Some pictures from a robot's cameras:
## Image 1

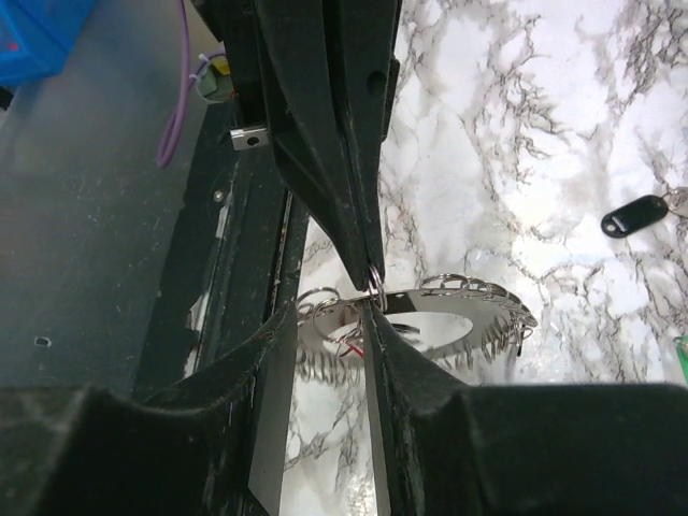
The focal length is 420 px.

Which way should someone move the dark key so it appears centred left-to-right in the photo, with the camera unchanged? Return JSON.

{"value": "left"}

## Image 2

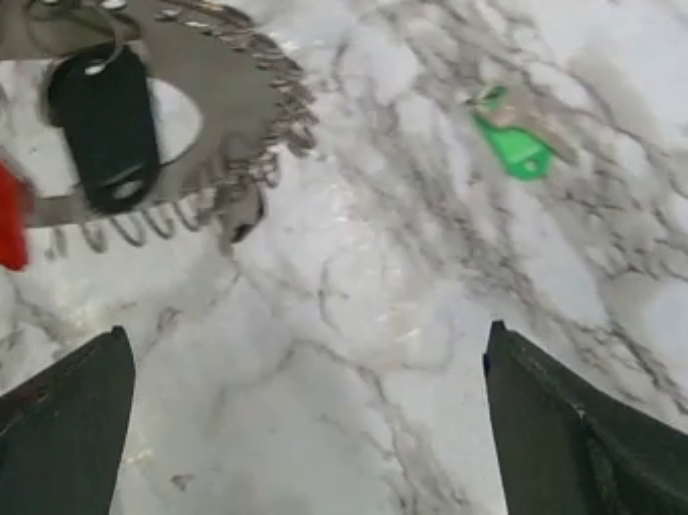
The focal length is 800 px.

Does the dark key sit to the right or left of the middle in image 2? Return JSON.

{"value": "left"}

